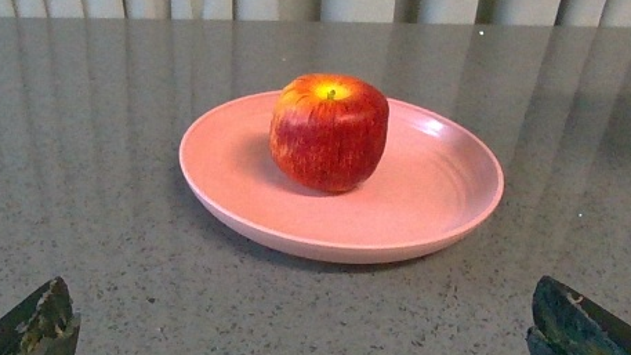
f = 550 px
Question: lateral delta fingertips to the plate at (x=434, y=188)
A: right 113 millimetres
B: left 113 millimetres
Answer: A

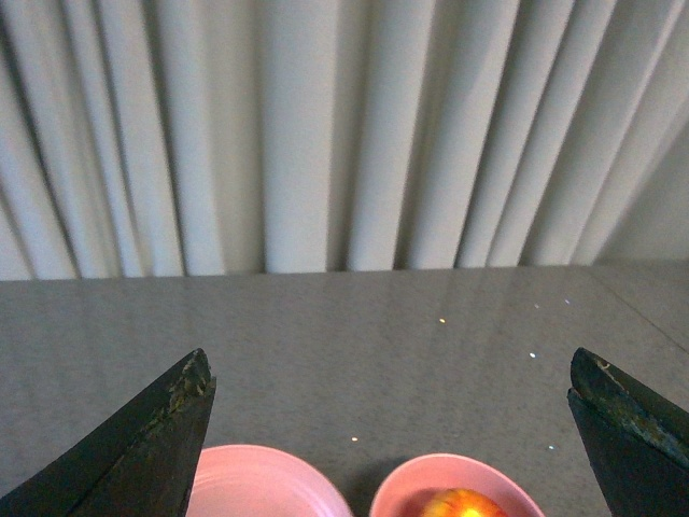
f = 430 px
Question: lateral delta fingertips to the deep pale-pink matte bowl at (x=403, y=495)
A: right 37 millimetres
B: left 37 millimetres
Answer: A

